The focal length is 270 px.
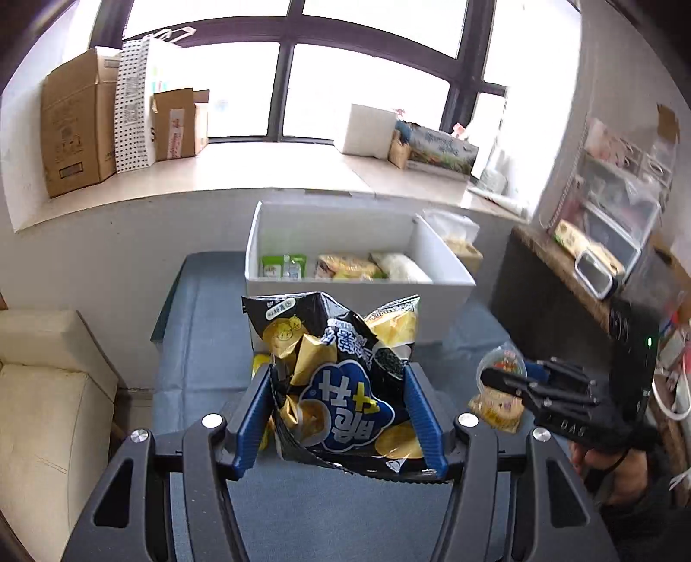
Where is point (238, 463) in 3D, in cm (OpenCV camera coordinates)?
(-2.9, 4.6, 6.0)

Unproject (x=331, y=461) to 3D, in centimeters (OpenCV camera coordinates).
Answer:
(-0.4, 6.8, 9.7)

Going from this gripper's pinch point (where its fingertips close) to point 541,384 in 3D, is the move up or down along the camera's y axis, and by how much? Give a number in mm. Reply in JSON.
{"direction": "down", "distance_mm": 33}

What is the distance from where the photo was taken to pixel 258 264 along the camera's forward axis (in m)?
0.414

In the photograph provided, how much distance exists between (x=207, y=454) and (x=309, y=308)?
7.2 centimetres

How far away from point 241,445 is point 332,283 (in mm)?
217

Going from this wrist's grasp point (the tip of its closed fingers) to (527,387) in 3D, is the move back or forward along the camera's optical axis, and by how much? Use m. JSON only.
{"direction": "forward", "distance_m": 0.032}

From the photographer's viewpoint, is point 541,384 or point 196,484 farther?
point 541,384

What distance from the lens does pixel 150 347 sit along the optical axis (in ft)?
1.952

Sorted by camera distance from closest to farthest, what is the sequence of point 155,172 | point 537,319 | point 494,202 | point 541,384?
1. point 541,384
2. point 155,172
3. point 494,202
4. point 537,319

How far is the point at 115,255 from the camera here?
402mm

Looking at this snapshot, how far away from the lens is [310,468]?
0.232 metres

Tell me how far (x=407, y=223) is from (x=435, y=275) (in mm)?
123

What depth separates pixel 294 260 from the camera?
1.510 feet

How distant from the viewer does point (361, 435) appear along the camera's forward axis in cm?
9.8

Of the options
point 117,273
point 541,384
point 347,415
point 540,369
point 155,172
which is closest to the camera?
point 347,415

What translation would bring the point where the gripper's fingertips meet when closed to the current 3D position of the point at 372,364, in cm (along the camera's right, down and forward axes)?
(1.3, -0.8, -2.6)

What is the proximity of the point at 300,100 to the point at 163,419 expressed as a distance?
1017 millimetres

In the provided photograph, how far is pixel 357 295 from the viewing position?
0.291 meters

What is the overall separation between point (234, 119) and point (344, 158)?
0.460m

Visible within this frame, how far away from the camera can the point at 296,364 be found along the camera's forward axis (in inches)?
3.89

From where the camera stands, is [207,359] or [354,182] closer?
[207,359]

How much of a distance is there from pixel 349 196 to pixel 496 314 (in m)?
0.802

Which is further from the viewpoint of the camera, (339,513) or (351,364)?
(339,513)

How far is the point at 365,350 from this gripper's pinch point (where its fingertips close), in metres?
0.030

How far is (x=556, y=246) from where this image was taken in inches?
23.69

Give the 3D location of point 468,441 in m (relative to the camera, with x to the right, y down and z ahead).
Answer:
(0.038, 0.042, 0.064)
